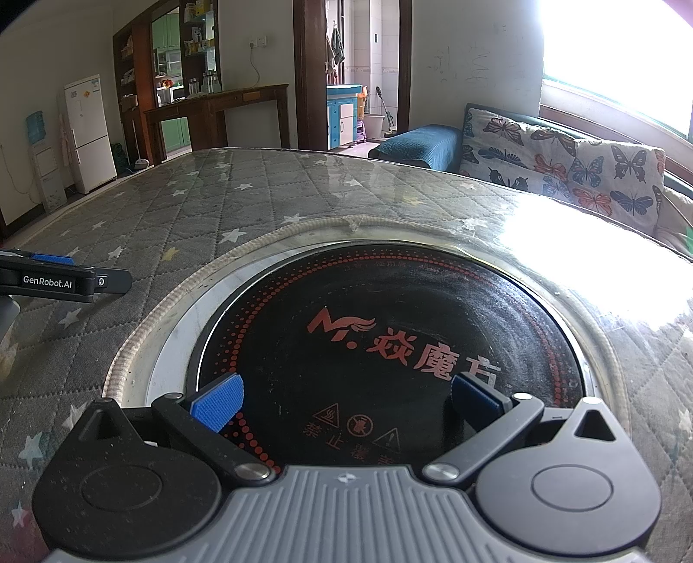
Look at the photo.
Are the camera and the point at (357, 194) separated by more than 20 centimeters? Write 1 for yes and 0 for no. 1
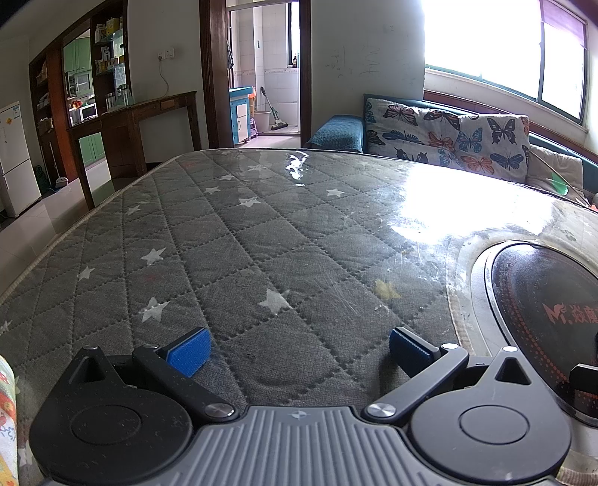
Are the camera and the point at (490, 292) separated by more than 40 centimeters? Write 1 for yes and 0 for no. 0
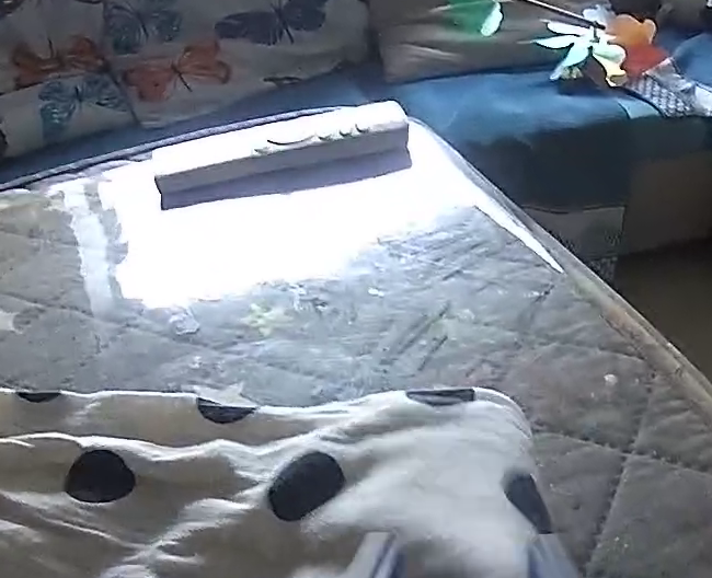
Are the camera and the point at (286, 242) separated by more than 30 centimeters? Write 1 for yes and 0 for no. 1
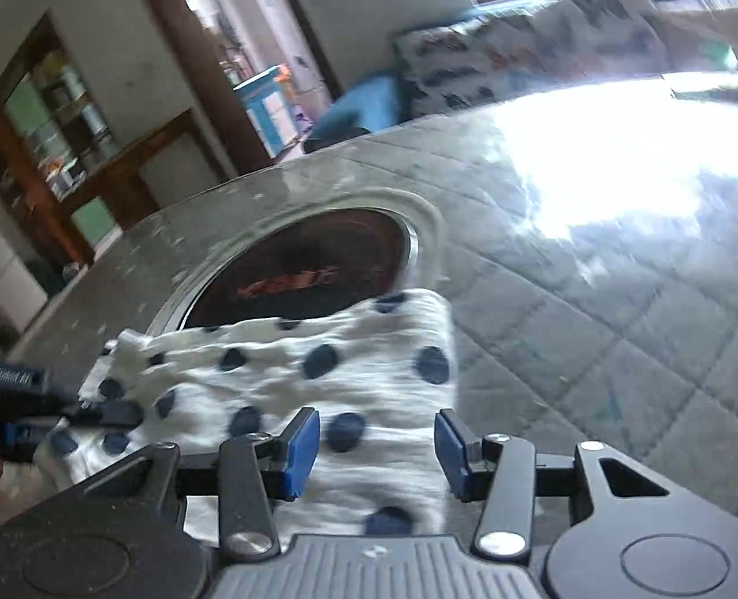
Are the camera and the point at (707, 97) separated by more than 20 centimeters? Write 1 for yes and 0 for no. 1
